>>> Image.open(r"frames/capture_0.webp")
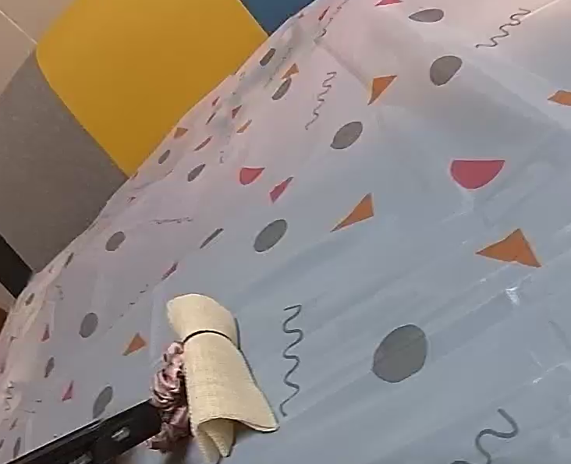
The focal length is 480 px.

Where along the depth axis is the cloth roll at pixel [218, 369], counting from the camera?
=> 24.5 cm
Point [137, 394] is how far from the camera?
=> 34.2 cm
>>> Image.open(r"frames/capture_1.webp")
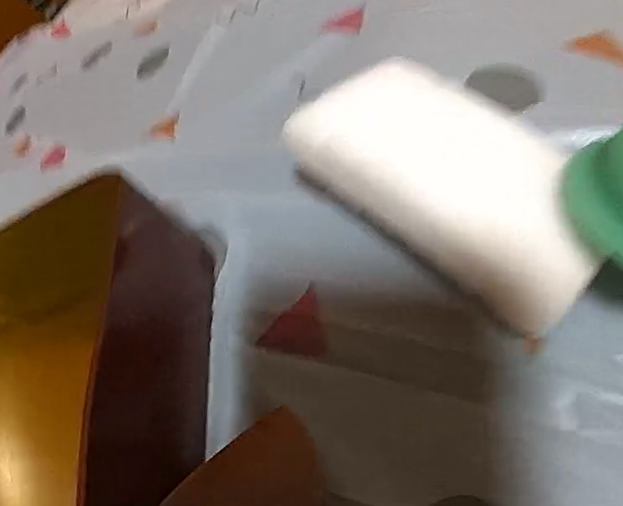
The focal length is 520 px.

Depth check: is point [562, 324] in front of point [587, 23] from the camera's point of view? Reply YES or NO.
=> YES
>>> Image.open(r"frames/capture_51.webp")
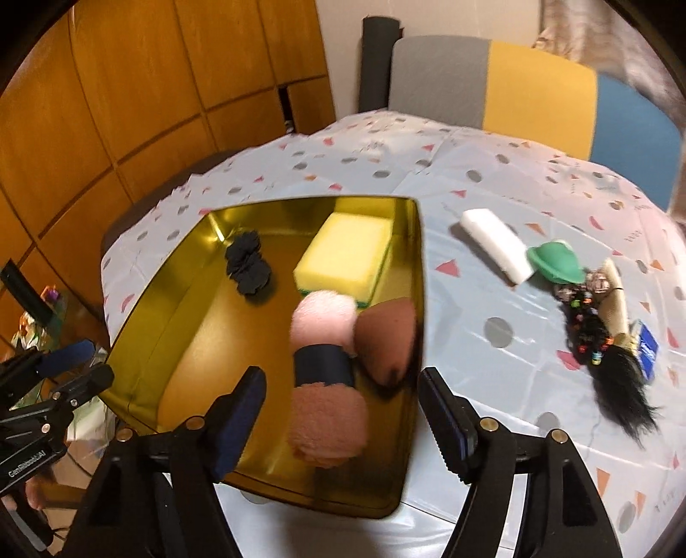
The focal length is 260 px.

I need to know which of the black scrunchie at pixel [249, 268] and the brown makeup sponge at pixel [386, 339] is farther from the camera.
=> the black scrunchie
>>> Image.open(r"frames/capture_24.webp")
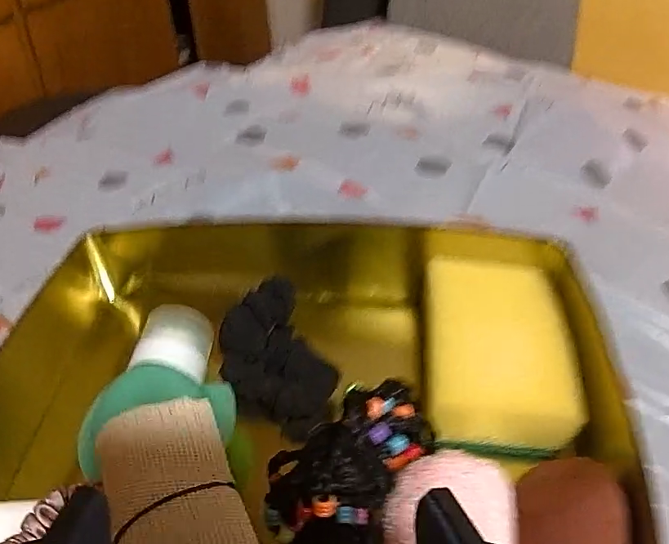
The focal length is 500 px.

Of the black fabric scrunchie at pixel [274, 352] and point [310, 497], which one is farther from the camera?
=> the black fabric scrunchie at pixel [274, 352]
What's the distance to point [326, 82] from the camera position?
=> 56.4 cm
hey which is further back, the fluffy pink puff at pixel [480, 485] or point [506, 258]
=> point [506, 258]
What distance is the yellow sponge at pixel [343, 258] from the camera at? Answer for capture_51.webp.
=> 23.3 cm
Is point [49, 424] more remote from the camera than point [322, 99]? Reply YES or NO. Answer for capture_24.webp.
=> NO
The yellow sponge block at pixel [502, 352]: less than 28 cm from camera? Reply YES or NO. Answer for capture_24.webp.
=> YES
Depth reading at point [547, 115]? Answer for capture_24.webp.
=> 51.4 cm
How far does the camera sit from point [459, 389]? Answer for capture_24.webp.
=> 19.6 cm
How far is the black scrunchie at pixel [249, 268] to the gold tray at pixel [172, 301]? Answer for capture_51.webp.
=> 11.3 cm
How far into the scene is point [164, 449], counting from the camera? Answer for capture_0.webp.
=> 27.7 cm
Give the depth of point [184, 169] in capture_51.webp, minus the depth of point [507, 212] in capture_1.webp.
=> 59.4 cm
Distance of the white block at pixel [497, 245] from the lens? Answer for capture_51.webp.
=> 23.2 cm
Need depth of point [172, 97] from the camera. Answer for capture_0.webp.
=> 86.9 cm
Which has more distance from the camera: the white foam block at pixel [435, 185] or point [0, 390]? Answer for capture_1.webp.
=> point [0, 390]
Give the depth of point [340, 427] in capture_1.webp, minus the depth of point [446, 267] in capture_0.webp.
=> -9.2 cm
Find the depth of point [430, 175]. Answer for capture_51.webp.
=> 39.2 cm
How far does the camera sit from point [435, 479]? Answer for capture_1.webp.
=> 12.3 cm
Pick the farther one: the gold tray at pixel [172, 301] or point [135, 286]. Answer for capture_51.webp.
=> point [135, 286]
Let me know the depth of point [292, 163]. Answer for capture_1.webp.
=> 20.4 cm
